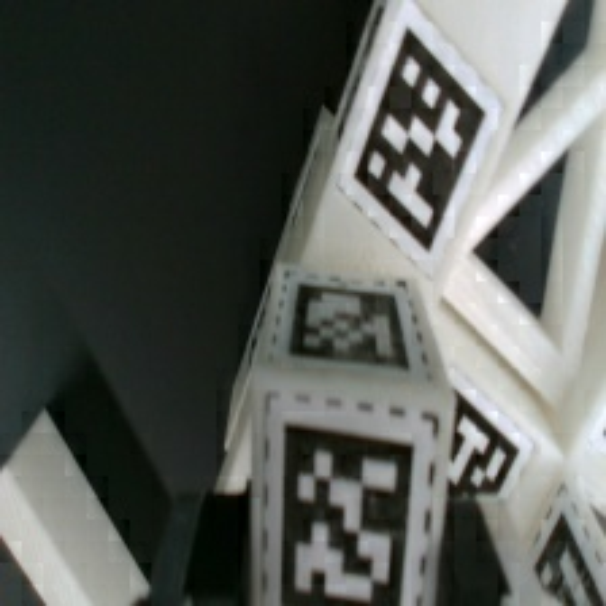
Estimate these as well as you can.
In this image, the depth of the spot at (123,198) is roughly 20 cm.
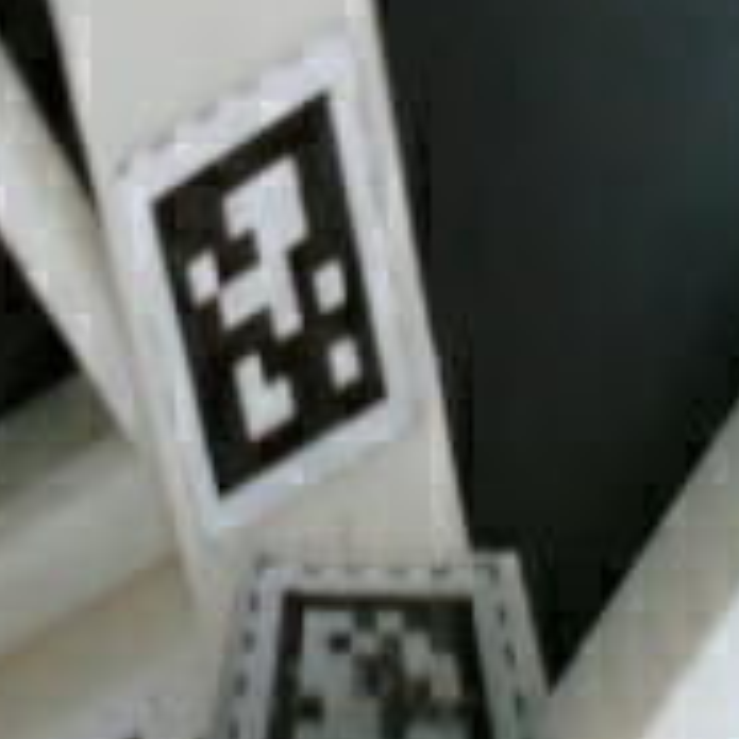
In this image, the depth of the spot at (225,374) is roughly 9 cm.
